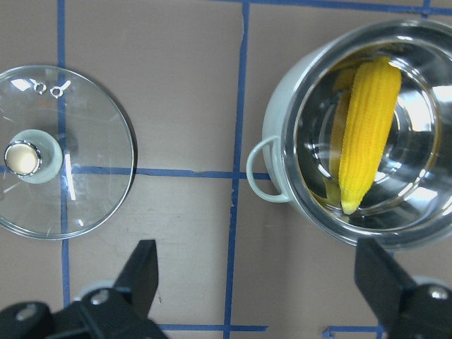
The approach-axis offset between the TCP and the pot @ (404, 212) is 230 mm.
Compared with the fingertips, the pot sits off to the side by 188 mm right.
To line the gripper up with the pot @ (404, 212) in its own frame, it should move 188 mm right and 61 mm down.
